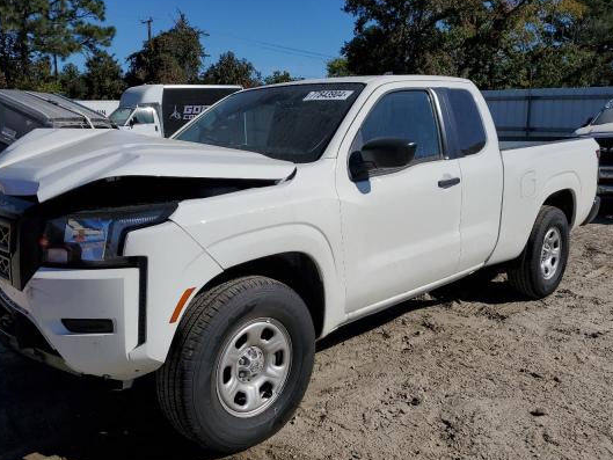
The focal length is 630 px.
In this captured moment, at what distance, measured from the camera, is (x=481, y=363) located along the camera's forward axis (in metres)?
4.30

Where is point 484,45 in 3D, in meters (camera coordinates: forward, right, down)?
(34.39, 9.69, -10.00)

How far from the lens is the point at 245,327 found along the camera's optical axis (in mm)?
3025

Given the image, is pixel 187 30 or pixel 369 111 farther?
pixel 187 30

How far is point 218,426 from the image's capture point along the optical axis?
295cm

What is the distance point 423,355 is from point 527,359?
28.0 inches

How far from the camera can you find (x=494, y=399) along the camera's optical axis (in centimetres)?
375

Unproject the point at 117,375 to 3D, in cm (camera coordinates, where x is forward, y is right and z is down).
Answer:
(278, -84, 65)

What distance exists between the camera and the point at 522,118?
22711mm

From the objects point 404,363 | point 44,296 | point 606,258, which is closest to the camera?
point 44,296

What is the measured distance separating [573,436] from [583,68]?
133 feet

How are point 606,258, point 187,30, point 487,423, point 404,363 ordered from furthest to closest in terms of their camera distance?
point 187,30 → point 606,258 → point 404,363 → point 487,423

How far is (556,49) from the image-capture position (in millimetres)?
36681

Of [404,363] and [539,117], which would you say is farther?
[539,117]

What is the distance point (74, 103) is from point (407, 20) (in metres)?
24.1

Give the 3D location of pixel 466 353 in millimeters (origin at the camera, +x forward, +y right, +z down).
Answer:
(4472, 1140, 885)

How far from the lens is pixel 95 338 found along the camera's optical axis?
2671mm

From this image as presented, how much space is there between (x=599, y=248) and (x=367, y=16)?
26.5 meters

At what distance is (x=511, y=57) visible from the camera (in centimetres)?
3562

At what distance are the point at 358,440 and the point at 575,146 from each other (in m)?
3.78

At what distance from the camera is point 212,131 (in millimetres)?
4455

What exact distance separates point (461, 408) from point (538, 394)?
54 centimetres

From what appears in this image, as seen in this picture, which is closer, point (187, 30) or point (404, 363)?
point (404, 363)
